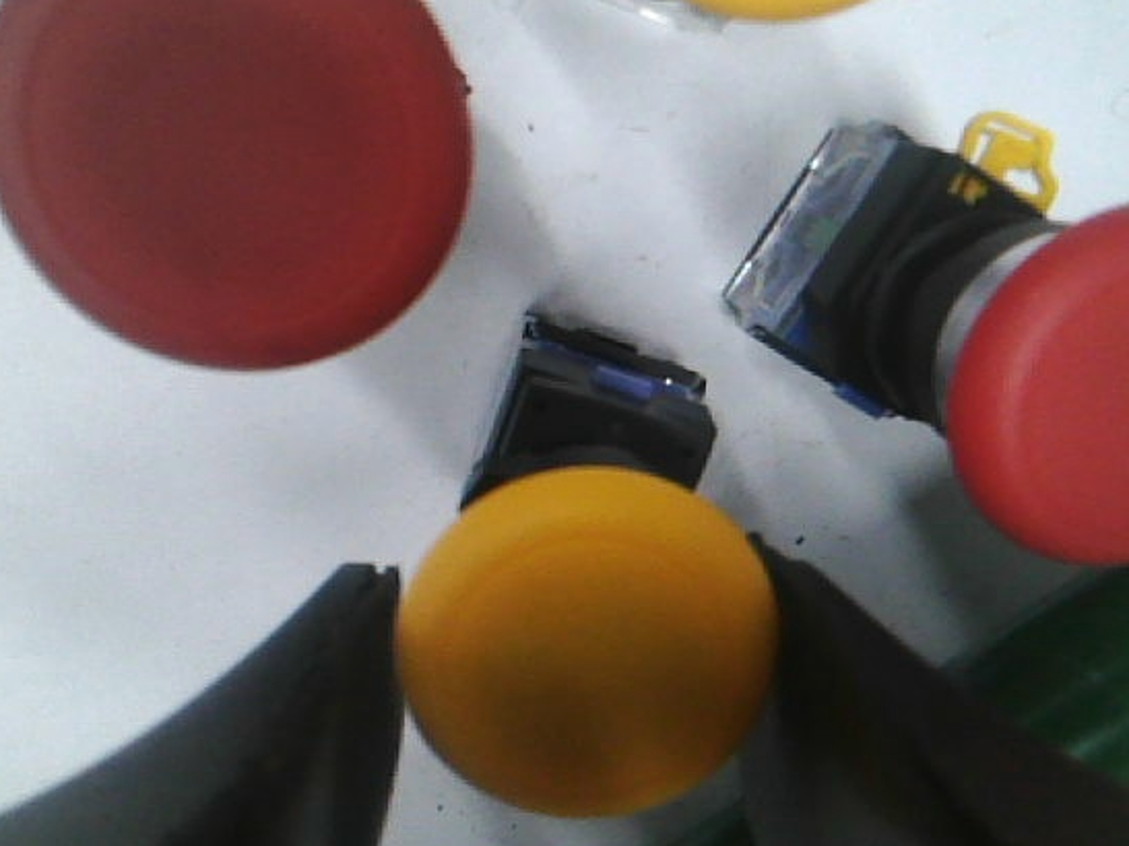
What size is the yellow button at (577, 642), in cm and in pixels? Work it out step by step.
Actual span ≈ 4.0 cm
Edge pixels: (397, 642), (777, 642)
Span in the image = 777 − 397 = 380 px
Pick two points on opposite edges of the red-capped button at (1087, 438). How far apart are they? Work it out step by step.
Actual span ≈ 3.6 cm
Edge pixels: (1087, 221), (1087, 562)
Span in the image = 562 − 221 = 341 px
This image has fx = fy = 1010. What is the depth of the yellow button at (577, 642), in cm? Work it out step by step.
Depth = focal length × actual span ÷ span in the image = 1010 × 4.0 ÷ 380 = 10.6 cm
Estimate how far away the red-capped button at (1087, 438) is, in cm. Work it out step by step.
Depth = focal length × actual span ÷ span in the image = 1010 × 3.6 ÷ 341 = 10.7 cm
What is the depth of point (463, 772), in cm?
10.6
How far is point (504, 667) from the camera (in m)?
0.10
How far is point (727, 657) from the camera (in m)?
0.11
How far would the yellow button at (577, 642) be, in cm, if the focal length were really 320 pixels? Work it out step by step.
Depth = focal length × actual span ÷ span in the image = 320 × 4.0 ÷ 380 = 3.4 cm
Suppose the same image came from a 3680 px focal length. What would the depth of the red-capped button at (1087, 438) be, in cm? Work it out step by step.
Depth = focal length × actual span ÷ span in the image = 3680 × 3.6 ÷ 341 = 38.9 cm
